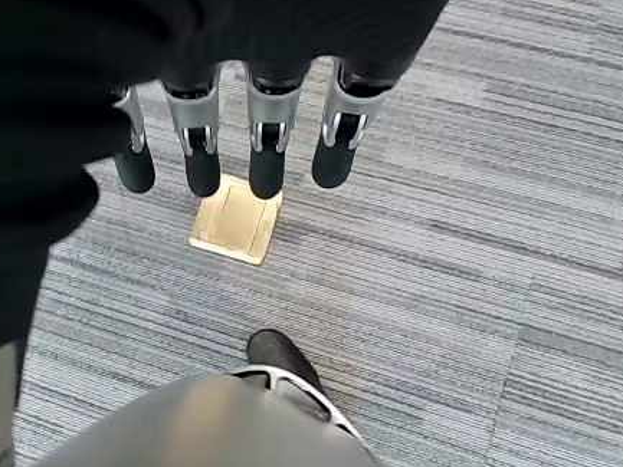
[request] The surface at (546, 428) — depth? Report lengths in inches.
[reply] 21.7 inches.
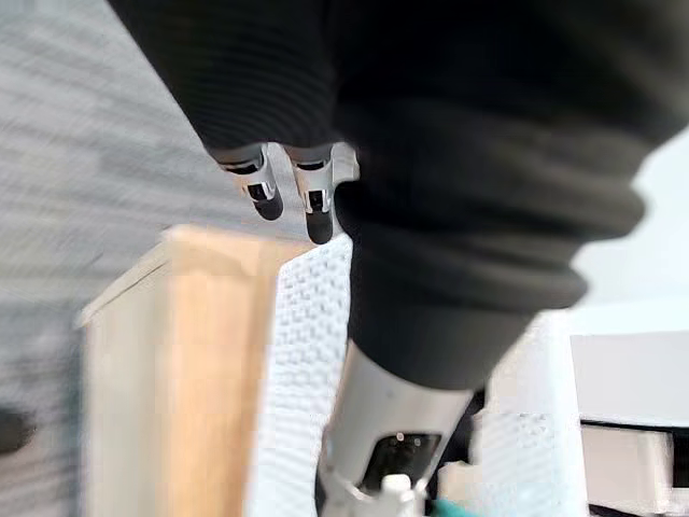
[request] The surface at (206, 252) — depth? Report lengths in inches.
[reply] 8.8 inches.
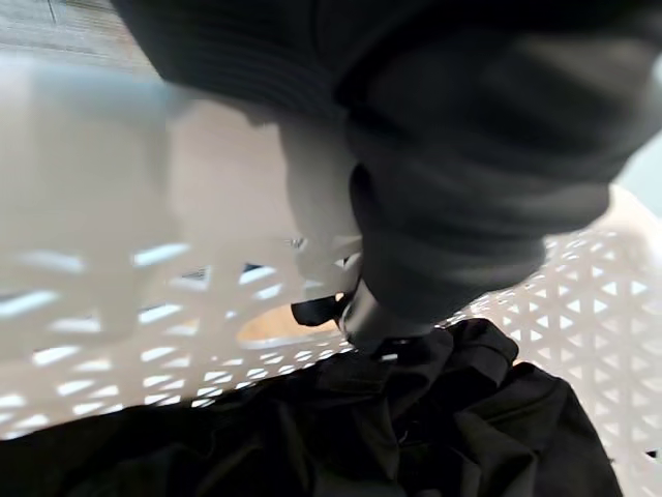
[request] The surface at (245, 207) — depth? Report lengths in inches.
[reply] 2.4 inches.
